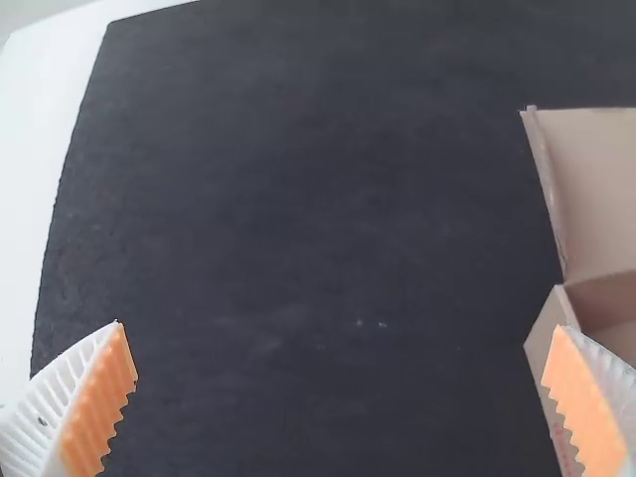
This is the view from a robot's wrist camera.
1. Tell me the distance between the camera and the spot at pixel x=100, y=138. Tell me briefly.
About 22.3in from the camera.
2. Is the separation between the spot at pixel x=482, y=61 and the camera under 13in? Write 1 for yes and 0 for no.
0
3. Find the depth of the spot at pixel x=340, y=109. Tell me briefly.
Roughly 22.6in from the viewpoint.
4. How far away does the spot at pixel x=564, y=238 sit from the point where this was shot? Tell me briefly.
13.2in, roughly.
